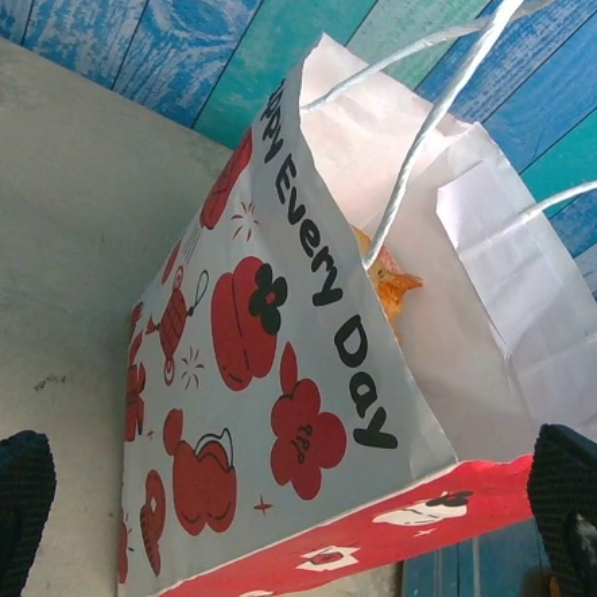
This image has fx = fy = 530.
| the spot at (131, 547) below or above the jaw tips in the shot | below |
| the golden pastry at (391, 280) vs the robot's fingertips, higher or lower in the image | higher |
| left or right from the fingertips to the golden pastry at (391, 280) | right |
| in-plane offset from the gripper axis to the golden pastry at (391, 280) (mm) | right by 61, down by 75 |
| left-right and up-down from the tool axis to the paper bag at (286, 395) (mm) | left by 2, down by 54 |
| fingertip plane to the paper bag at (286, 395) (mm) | 82 |
